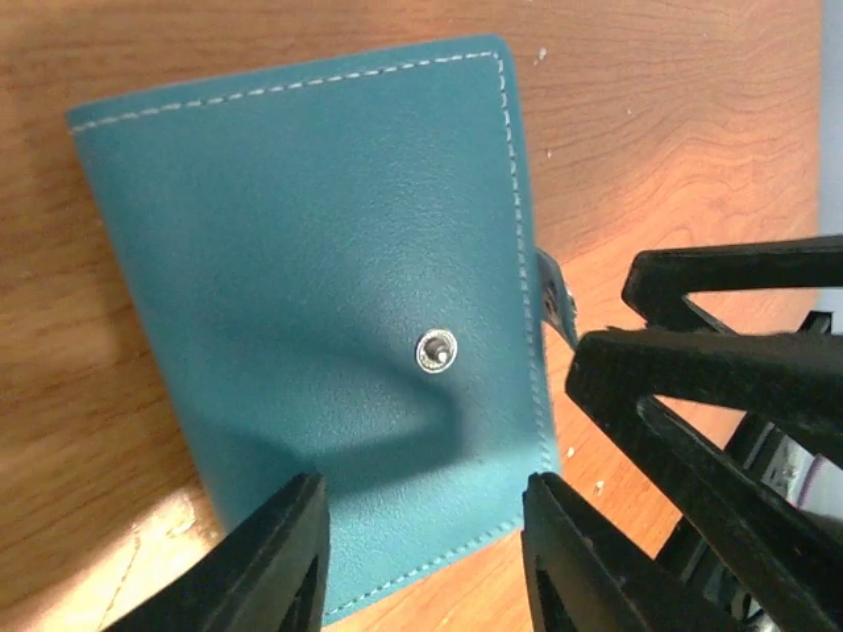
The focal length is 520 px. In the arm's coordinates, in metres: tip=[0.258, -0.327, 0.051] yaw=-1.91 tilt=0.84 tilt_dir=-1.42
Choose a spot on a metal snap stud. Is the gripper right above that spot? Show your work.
Metal snap stud: at (436, 352)
Going straight down, the gripper lands at: (390, 491)
Offset right in the picture ≈ 0.006 m
Offset up in the picture ≈ 0.028 m
Picture right, in the arm's axes = (cos(yaw), sin(yaw)) = (cos(-1.91), sin(-1.91)) = (-0.333, -0.943)
Picture up, in the arm's axes = (-sin(yaw), cos(yaw)) = (0.943, -0.333)
Move = offset right · picture right + offset up · picture up = 0.006 · (-0.333, -0.943) + 0.028 · (0.943, -0.333) = (0.024, -0.015) m
New position = tip + move = (0.258, -0.327) + (0.024, -0.015) = (0.282, -0.342) m
Distance to move = √(0.024² + (-0.015)²) = 0.028 m
Lined up (within 0.02 m)? 0.028 ≥ 0.02, so no
